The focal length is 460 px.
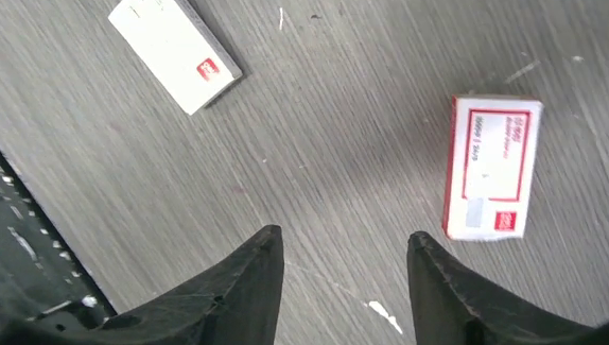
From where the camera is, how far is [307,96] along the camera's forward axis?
22.7cm

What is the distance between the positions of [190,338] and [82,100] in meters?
0.218

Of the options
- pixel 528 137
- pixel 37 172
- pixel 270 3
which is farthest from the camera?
pixel 37 172

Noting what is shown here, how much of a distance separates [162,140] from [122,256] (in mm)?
78

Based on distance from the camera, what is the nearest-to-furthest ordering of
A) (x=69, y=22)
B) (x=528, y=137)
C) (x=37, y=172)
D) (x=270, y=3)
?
1. (x=528, y=137)
2. (x=270, y=3)
3. (x=69, y=22)
4. (x=37, y=172)

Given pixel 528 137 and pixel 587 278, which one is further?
pixel 587 278

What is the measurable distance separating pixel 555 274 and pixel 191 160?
202mm

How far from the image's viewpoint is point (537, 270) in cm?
22.9

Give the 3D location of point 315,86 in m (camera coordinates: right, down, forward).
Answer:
(0.006, -0.042, 0.225)

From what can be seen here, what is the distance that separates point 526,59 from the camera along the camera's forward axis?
0.657 feet

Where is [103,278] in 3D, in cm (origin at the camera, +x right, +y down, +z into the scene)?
(-11.9, 6.4, 28.5)

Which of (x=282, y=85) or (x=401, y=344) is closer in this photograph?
(x=282, y=85)

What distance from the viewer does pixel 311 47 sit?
8.63 inches

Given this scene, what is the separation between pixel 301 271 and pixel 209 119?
9.6cm

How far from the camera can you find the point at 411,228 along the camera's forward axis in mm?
236

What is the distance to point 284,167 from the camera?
0.241m

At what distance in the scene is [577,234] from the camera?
0.219 m

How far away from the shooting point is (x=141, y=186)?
0.261 metres

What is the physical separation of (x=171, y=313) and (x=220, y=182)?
17.1cm

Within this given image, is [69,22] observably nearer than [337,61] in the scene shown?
No

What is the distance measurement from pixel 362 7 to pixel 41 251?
23.2 centimetres

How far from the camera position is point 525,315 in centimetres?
7.4

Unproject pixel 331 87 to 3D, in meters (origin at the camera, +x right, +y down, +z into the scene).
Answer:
(0.014, -0.041, 0.223)
